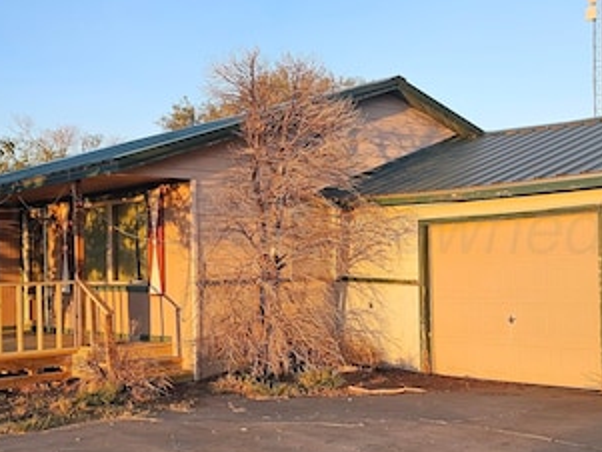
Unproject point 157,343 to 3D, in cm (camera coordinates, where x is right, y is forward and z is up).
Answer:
(-186, 1213, -152)

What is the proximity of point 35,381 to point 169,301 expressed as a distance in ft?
6.28

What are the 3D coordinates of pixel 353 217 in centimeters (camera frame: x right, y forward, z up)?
(75, 1324, 13)

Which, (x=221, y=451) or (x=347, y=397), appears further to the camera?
(x=347, y=397)

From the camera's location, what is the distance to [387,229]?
42.4ft

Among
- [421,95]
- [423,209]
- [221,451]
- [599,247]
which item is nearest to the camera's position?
[221,451]

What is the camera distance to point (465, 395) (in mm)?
10718

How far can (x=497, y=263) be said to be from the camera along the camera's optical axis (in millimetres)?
11635

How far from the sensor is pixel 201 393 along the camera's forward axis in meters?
11.2

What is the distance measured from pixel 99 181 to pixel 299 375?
3.83 m

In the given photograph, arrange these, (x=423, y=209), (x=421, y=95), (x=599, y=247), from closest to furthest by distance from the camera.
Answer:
(x=599, y=247) < (x=423, y=209) < (x=421, y=95)

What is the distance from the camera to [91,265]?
47.1 feet

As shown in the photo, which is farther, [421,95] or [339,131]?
[421,95]

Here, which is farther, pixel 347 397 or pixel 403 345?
pixel 403 345

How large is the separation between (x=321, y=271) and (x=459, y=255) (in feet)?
6.74

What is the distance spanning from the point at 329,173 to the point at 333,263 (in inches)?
80.4

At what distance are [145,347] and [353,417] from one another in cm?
337

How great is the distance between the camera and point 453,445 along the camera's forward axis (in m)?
7.79

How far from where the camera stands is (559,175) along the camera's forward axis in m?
10.5

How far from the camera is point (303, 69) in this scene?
38.7 ft

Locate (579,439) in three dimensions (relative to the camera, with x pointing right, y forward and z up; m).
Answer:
(2.40, 7.87, -1.84)

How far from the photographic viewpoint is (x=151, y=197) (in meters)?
12.8

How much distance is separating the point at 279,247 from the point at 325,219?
143 cm
